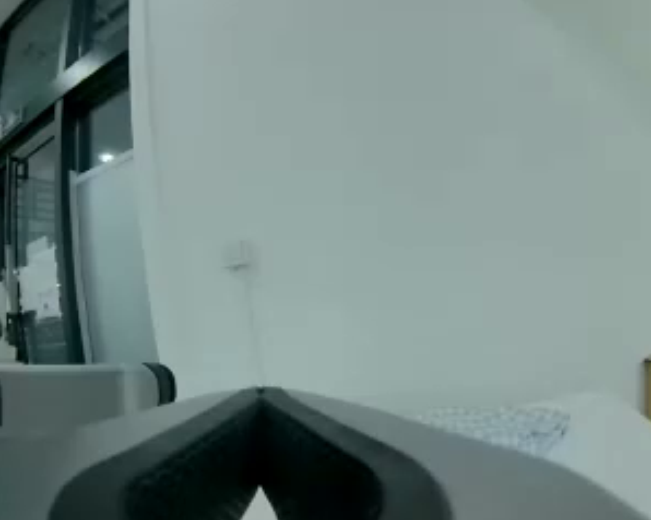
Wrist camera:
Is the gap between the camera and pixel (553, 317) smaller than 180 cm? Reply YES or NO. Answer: YES
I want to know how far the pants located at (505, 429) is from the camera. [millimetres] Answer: The camera is 559 mm from the pants located at (505, 429).
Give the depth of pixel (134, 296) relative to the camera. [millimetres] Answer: About 1518 mm.
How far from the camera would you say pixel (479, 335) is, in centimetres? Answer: Roughly 84.7 cm.
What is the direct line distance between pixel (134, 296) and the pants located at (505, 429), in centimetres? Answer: Approximately 162.5 cm.
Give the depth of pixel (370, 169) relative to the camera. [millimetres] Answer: It's roughly 912 mm from the lens.
